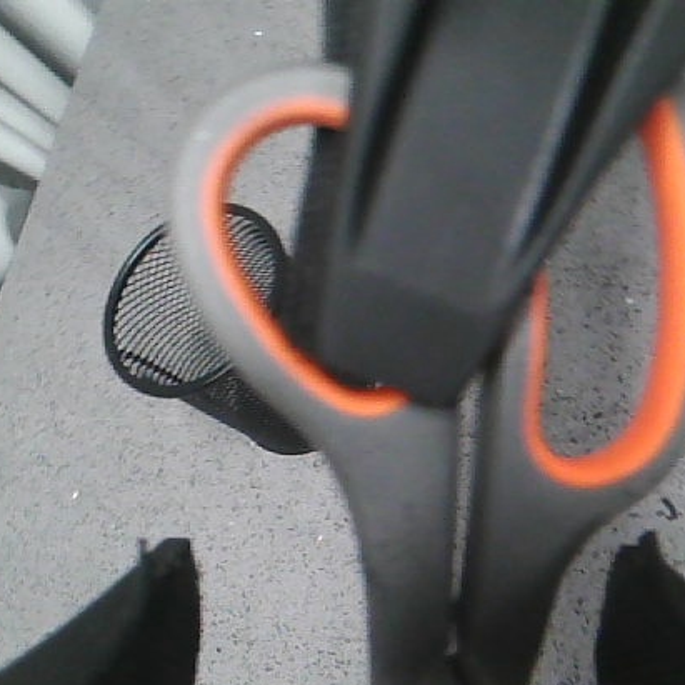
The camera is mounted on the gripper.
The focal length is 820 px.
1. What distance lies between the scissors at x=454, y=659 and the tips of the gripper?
Approximately 1.4 centimeters.
